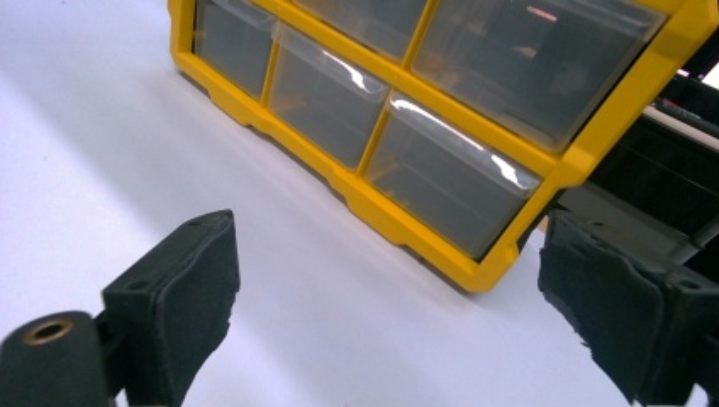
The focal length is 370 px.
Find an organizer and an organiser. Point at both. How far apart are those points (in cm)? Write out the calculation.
Organizer: at (429, 114), depth ≈ 25.1 cm
Organiser: at (455, 182), depth ≈ 26.0 cm
Gap in the image plane ≈ 5.0 cm
Depth gap = 26.0 − 25.1 = 0.9 cm
Distance = √(gap in the image plane² + depth gap²) = √(5.0² + 0.9²) = 5.1 cm
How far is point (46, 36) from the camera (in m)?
0.362
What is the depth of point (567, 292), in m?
0.087
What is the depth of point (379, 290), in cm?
25.8
